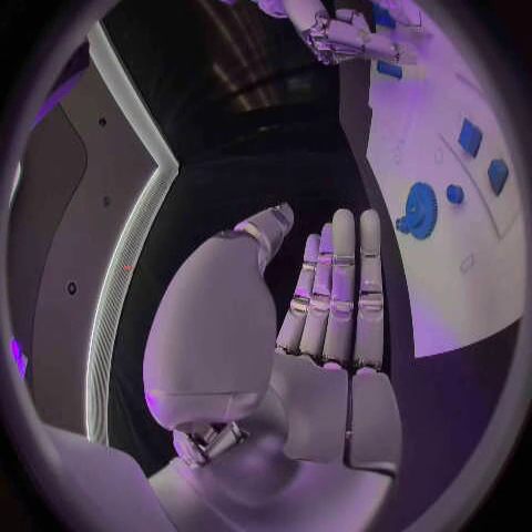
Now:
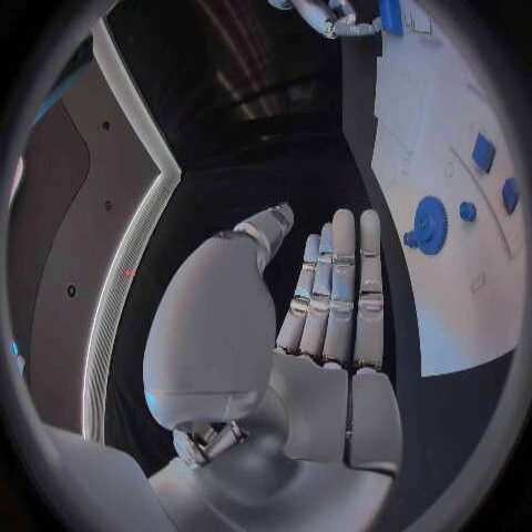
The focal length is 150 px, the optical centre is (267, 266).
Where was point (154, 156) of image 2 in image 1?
[151, 150]
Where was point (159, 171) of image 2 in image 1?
[156, 165]
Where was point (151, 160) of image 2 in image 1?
[148, 154]
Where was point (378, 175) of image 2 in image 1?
[372, 164]
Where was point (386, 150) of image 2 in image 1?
[379, 139]
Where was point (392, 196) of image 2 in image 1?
[386, 184]
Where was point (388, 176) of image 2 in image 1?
[382, 165]
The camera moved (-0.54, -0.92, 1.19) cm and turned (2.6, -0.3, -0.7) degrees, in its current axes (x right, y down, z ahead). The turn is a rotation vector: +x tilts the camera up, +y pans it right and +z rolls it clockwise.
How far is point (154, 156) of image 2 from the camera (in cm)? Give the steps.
Match in image 1: (151, 150)
Lens distortion: too large to triangulate
Depth ≈ 126.5 cm
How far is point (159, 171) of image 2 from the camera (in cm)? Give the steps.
Match in image 1: (156, 165)
Lens distortion: too large to triangulate
Depth ≈ 126.5 cm
